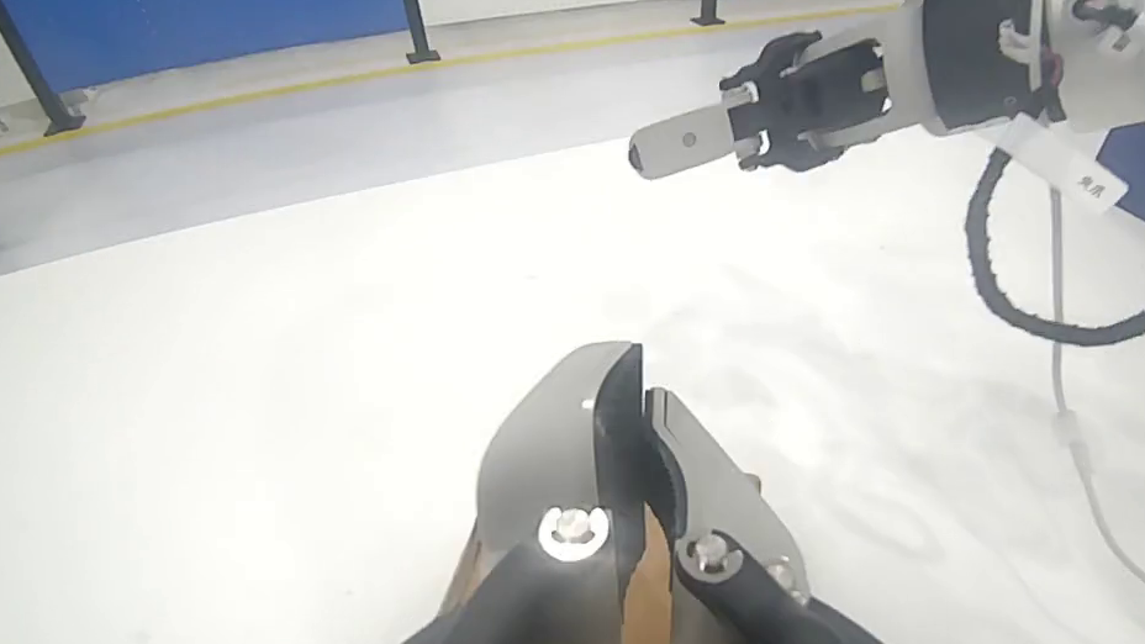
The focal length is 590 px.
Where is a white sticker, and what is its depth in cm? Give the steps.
Location: (1034, 146)
Edge pixels: (1006, 126), (1116, 203)
Apparent span = √((1116 - 1006)² + (203 - 126)²) = 134 px
Real span ≈ 3.6 cm
Distance from the camera = focal length · real span / apparent span = 590 · 3.6 / 134 = 15.9 cm
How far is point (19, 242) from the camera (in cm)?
174.4
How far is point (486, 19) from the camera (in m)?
2.776
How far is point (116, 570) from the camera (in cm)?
25.1
